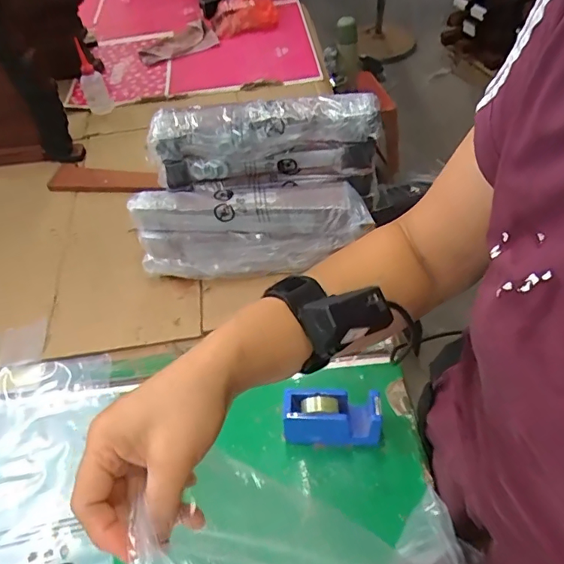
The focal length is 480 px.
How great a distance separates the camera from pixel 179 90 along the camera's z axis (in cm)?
126.8

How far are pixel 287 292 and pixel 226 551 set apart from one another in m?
0.176

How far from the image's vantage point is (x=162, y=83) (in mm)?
1323

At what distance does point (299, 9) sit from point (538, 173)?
157.0 cm

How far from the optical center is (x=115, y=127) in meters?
1.194

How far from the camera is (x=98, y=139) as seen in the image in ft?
3.830

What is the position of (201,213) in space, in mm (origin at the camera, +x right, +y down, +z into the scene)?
(-131, -110, 783)

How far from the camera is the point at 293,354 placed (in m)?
0.347

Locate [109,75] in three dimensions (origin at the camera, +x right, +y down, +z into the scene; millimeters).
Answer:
(-465, -556, 1303)

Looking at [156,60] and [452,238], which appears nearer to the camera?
[452,238]

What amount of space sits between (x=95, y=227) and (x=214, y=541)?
2.665 feet

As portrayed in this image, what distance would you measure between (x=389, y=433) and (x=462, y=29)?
228.3 centimetres

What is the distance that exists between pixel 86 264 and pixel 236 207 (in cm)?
35.6

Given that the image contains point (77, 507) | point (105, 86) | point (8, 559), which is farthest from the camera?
point (105, 86)

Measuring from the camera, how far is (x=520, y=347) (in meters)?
0.286

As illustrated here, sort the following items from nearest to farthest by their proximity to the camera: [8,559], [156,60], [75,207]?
[8,559] → [75,207] → [156,60]

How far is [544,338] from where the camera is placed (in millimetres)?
265

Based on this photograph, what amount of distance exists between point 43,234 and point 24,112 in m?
0.236

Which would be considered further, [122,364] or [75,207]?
[75,207]

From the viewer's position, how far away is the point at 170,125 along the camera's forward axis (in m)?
0.764

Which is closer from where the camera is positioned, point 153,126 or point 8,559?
point 8,559

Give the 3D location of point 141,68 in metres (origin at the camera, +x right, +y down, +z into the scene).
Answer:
(-0.401, -0.608, 1.374)

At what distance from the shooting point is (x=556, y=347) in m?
0.259
